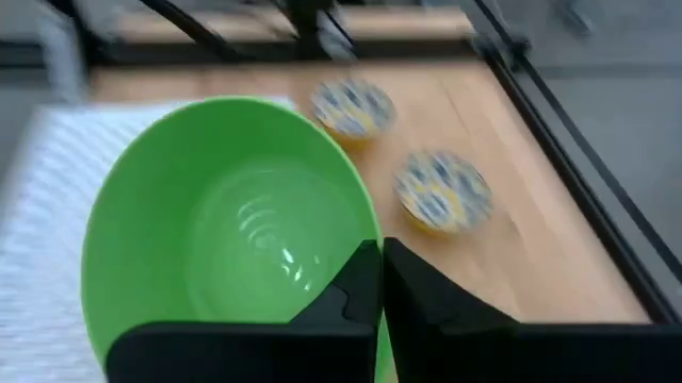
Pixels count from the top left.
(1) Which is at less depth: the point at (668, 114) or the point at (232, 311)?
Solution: The point at (232, 311)
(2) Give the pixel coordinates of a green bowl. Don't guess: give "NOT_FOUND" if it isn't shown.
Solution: (213, 234)
